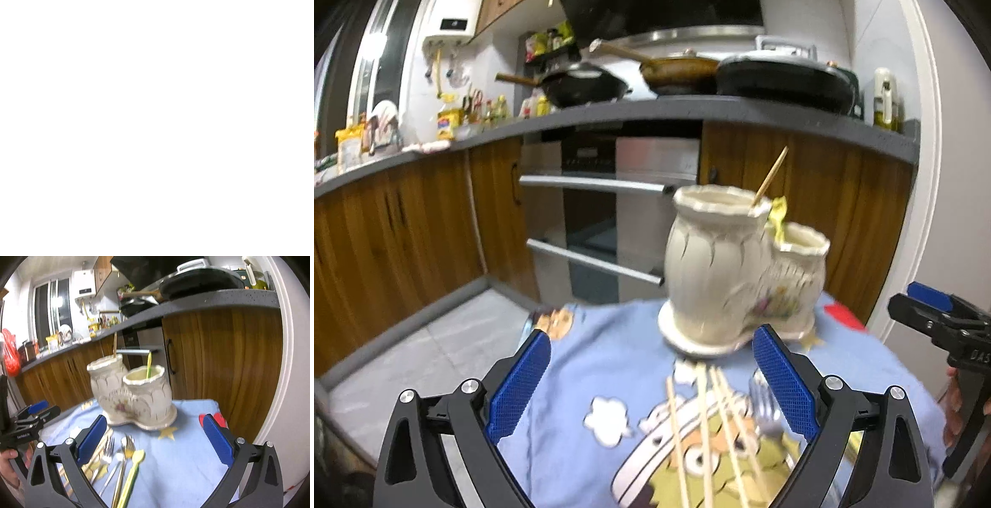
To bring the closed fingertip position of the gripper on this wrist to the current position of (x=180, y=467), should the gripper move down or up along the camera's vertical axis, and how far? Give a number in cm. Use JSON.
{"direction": "down", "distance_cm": 9.8}

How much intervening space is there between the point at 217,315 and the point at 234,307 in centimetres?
5.9

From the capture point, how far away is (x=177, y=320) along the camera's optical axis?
0.380 metres

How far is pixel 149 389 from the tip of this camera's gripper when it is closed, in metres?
0.071

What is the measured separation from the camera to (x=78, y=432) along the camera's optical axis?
0.831 feet

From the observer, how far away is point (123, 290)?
1.193 m

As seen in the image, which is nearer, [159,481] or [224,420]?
[159,481]

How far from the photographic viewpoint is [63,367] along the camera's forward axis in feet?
3.386

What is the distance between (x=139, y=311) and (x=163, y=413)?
0.996 metres

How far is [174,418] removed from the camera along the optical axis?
9.25 inches

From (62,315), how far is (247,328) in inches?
88.83

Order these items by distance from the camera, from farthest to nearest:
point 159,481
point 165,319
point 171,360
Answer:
1. point 171,360
2. point 165,319
3. point 159,481

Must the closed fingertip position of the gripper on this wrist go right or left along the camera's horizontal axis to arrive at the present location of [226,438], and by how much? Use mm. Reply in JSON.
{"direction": "right", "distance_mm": 52}

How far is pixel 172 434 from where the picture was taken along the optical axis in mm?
221

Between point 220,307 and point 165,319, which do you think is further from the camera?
point 165,319

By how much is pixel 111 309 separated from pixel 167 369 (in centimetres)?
154.9

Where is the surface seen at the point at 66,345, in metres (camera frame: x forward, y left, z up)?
(1.307, 1.235, 0.536)

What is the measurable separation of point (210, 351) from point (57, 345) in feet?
6.138

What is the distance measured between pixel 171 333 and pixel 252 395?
360 mm

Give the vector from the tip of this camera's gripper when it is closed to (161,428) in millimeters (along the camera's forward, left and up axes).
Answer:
(90, -14, -51)

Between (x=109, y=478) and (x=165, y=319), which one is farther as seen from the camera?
(x=165, y=319)

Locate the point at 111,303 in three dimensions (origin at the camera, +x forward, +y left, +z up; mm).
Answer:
(1424, 632, 1200)

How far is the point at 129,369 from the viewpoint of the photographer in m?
0.862

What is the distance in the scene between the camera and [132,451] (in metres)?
0.193

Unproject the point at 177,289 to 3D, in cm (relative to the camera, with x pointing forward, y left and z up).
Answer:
(27.5, -7.4, 28.5)

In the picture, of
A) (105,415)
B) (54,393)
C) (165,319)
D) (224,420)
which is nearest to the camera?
(224,420)

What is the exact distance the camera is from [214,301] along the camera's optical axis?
0.225 metres
